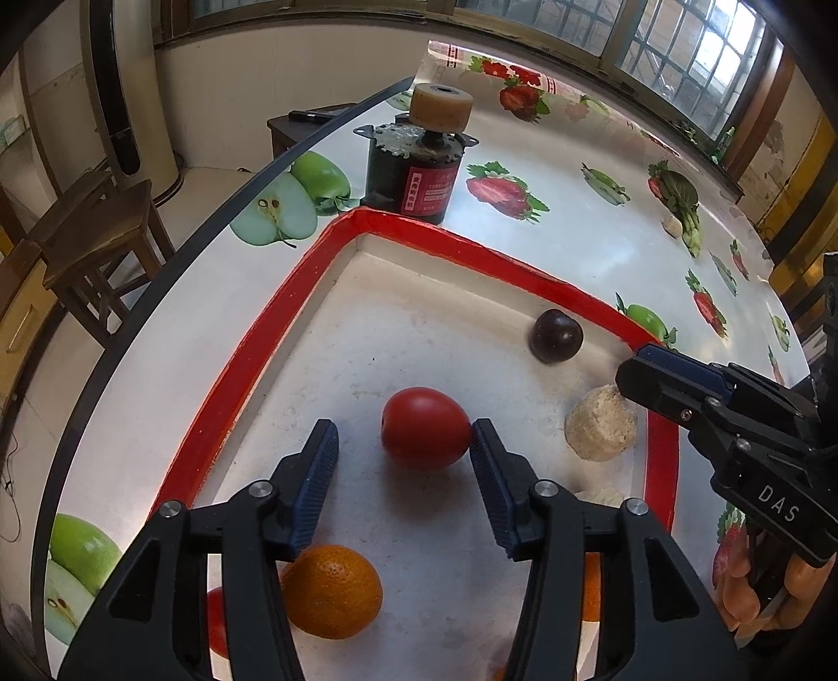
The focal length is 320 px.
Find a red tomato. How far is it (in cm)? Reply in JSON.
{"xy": [425, 435], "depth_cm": 10.6}
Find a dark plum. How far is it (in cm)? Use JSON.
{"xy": [555, 335], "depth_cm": 15.1}
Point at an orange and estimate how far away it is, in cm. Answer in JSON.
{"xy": [333, 592], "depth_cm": 7.4}
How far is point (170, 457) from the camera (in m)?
0.102
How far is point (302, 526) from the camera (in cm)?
7.1
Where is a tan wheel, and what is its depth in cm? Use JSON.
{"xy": [441, 111], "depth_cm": 13.6}
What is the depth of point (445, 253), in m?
0.163
